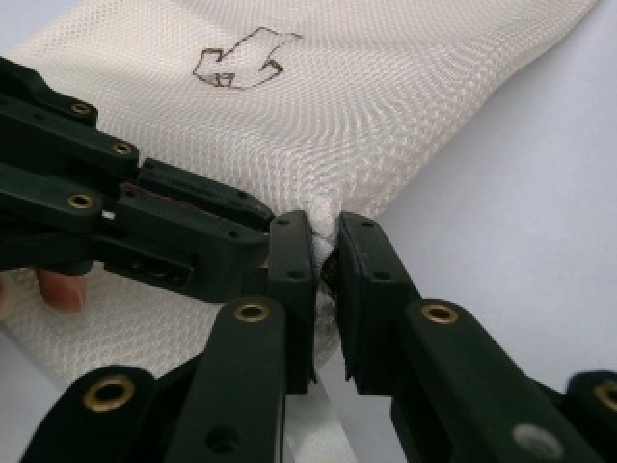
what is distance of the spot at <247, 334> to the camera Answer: That's 63 mm.
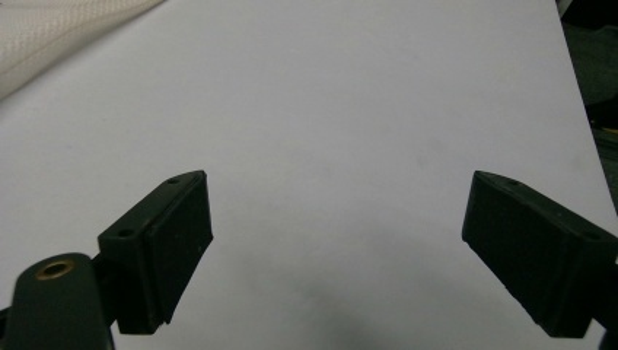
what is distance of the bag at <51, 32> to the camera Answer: That's 254 mm.
